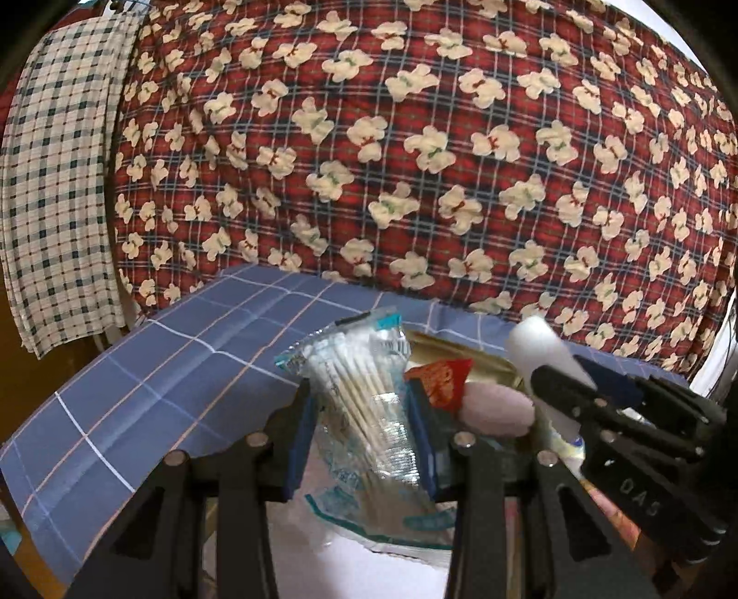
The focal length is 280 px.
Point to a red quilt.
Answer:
(416, 139)

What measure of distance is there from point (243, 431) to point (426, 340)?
0.209 metres

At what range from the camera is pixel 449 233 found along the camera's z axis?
0.415m

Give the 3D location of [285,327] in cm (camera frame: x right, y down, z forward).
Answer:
(-10.0, 1.6, 36.6)

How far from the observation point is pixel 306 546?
5.16 inches

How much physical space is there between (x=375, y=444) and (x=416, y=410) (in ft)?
0.065

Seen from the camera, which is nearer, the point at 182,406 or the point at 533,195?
the point at 182,406

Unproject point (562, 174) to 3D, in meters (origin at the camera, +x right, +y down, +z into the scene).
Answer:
(0.312, -0.218, 0.313)

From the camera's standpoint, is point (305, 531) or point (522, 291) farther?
point (522, 291)

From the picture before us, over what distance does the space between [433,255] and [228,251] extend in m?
0.435

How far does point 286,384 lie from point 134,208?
0.674 meters

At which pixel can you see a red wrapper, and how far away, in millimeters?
(443,383), 230 millimeters

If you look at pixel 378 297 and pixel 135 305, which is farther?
pixel 135 305

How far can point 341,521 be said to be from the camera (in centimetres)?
8.4

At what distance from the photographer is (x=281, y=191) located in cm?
44.2

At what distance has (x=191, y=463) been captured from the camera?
66 mm

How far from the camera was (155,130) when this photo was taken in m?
0.435

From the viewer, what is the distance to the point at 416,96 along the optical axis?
12.41 inches

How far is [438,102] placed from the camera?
313 millimetres
